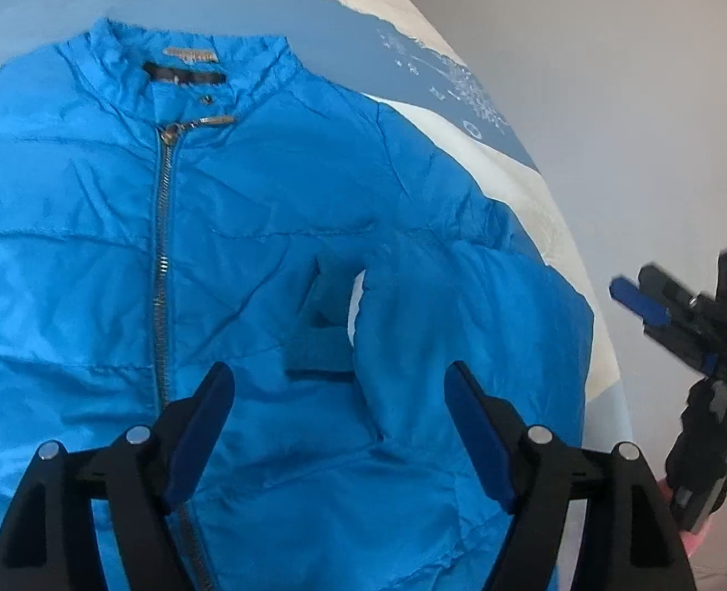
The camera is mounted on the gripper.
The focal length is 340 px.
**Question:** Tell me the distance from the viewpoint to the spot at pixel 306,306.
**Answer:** 16.4 cm.

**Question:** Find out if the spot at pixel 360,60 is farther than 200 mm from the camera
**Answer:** Yes

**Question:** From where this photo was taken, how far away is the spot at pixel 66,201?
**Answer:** Looks like 11.1 cm.

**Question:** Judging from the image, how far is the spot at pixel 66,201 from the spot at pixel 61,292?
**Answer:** It's about 4.7 cm.

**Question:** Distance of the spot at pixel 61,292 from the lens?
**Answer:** Maybe 10.1 cm.

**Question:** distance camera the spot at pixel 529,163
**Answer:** Close to 42.1 cm.

